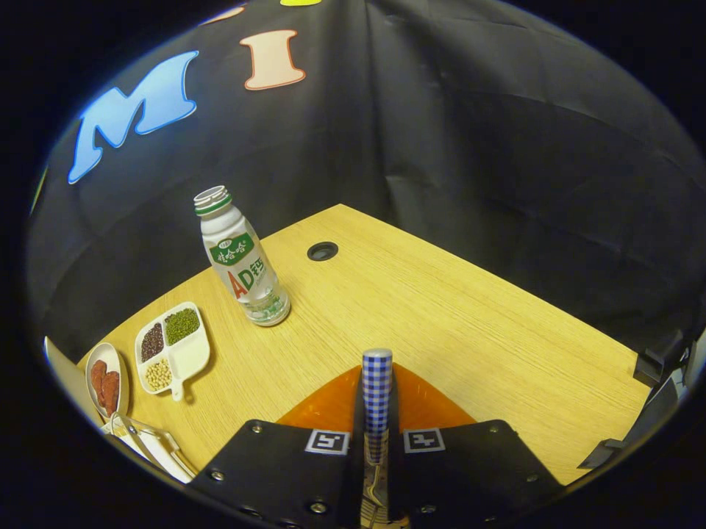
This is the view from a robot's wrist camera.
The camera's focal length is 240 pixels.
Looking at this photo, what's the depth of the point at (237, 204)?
0.538 meters
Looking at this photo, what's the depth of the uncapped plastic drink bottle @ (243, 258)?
0.220 meters
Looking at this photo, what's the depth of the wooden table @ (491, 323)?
0.235 meters
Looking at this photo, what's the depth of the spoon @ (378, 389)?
0.093 meters
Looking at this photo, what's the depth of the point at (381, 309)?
0.288 meters
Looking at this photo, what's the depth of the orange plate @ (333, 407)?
0.090 meters
